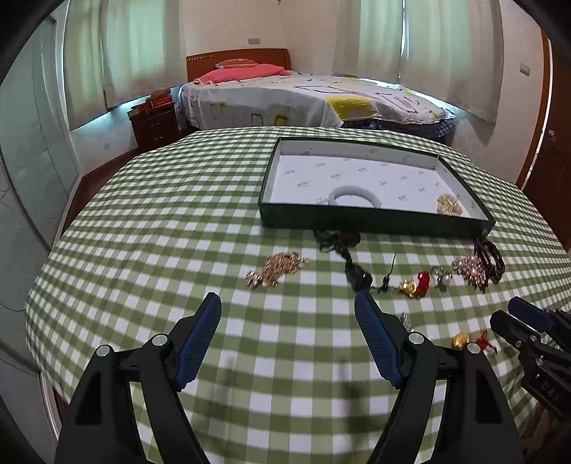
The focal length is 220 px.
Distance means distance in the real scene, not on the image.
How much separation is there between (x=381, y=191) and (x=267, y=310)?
9.43 inches

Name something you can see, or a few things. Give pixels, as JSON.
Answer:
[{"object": "white bangle", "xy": [353, 197]}]

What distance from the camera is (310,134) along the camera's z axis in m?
0.49

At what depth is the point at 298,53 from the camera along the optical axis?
6.706 ft

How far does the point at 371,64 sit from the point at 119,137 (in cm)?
261.5

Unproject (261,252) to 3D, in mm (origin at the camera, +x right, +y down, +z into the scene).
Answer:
(-28, 14, 223)

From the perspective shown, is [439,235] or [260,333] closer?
[260,333]

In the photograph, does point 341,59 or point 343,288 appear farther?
point 341,59

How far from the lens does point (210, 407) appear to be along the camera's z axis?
11.6cm

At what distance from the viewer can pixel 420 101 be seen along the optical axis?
42.95 inches

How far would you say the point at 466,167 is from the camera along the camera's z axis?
0.41 meters

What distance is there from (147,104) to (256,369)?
226.2 cm

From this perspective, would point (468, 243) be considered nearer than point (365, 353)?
No

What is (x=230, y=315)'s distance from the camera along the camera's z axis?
0.568 feet

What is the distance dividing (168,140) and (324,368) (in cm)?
228.1

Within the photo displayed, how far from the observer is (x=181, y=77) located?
63.15 inches

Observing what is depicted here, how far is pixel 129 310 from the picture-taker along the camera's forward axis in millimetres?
167

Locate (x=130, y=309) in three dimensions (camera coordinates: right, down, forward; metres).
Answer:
(-0.157, 0.071, 0.168)
